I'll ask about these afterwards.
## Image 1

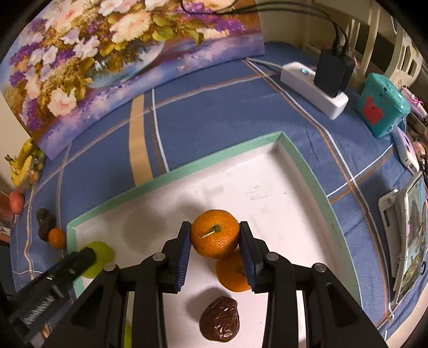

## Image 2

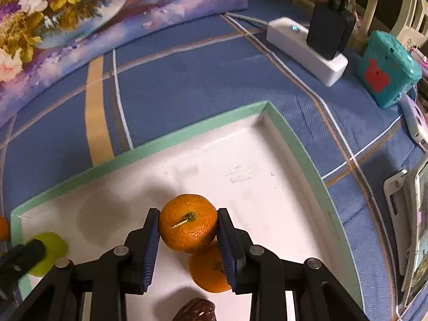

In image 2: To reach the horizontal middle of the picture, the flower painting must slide right.
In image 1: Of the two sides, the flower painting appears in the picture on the left.
